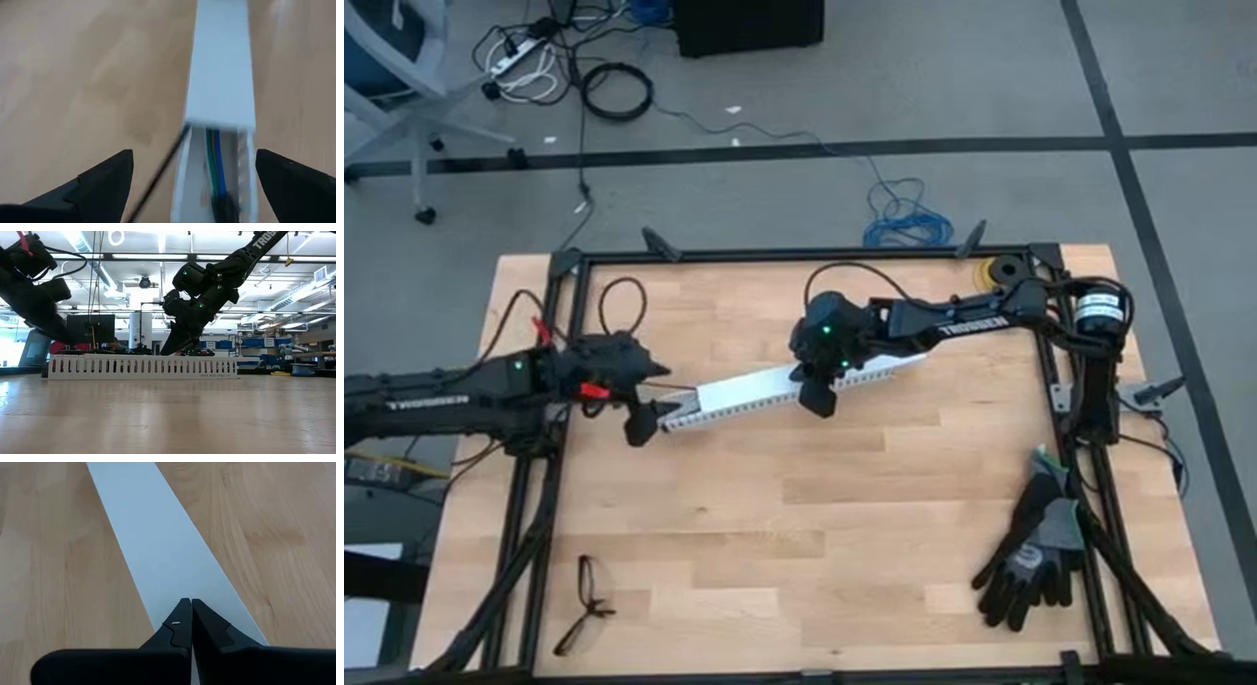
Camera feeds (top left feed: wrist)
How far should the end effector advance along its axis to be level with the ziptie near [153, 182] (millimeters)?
Approximately 49 millimeters.

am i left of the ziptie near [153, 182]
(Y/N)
N

